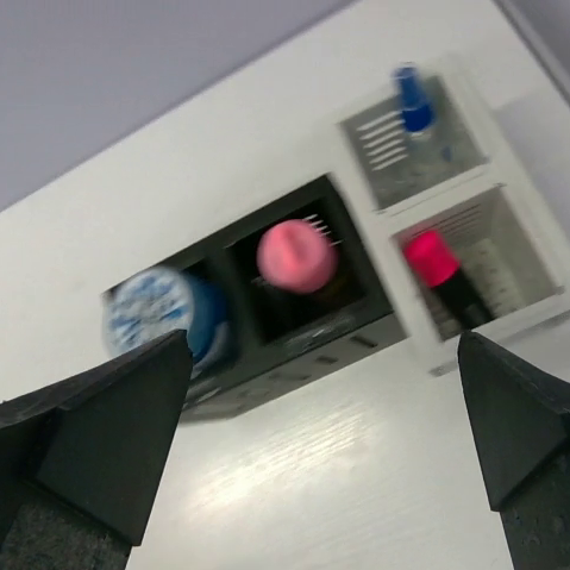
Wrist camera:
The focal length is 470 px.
> Is the fingertip distance to the blue-white tape roll shorter than 27 centimeters?
A) No B) Yes
B)
> Robot, how far forward along the approach axis is the white slatted box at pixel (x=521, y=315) from your fingertips?
A) 19.2 centimeters B) 12.0 centimeters C) 7.4 centimeters D) 30.9 centimeters
C)
> Quick one: fingertip distance to the pink tube?
A) 23.8 centimeters B) 13.7 centimeters
B)
> How far does the hand have to reach forward to get level with the blue-capped marker at pixel (x=412, y=102)?
A) 20.2 centimeters B) 10.4 centimeters
A)
> Check the distance from my fingertips to the pink-capped marker at pixel (x=439, y=269).
A) 28.3 centimeters B) 18.1 centimeters
B)
> Is the black organiser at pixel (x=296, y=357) less than 20 centimeters from where the fingers end?
A) Yes B) No
A)
